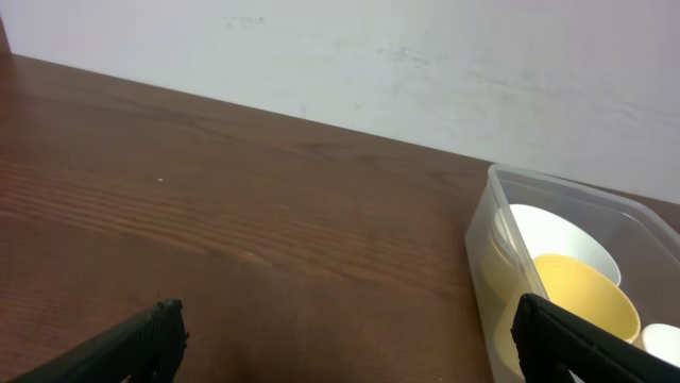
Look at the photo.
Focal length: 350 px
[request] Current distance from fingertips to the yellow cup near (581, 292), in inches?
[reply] 10.2
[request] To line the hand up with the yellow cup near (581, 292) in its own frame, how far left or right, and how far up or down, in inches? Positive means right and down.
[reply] [7.4, 4.5]
